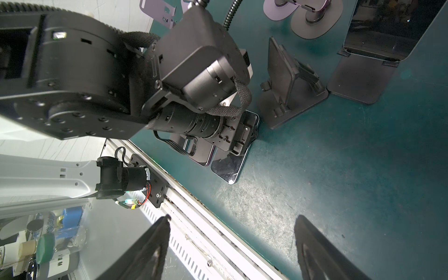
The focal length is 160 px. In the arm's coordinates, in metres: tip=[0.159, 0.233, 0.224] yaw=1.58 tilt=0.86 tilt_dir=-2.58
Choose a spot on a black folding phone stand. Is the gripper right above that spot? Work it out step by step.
Black folding phone stand: pixel (282, 99)
Going straight down, the gripper lands at: (293, 191)
Error right in the picture: about 0.007 m, ignoring height (the point only appears left of the landing spot because of the viewpoint)
Error up in the picture: about 0.130 m
Picture right, in the arm's axes = (cos(yaw), sin(yaw)) = (cos(1.58), sin(1.58)) = (-0.009, 1.000)
Picture up, in the arm's axes = (-sin(yaw), cos(yaw)) = (-1.000, -0.009)
Move = error right * picture right + error up * picture up = 0.007 * (-0.009, 1.000) + 0.130 * (-1.000, -0.009) = (-0.130, 0.006) m
Target = tip + move = (0.159, 0.233) + (-0.130, 0.006) = (0.029, 0.239) m
Distance to move = sqrt((-0.130)^2 + 0.006^2) = 0.130 m
Lined up (within 0.02 m)? 0.130 >= 0.02, so no
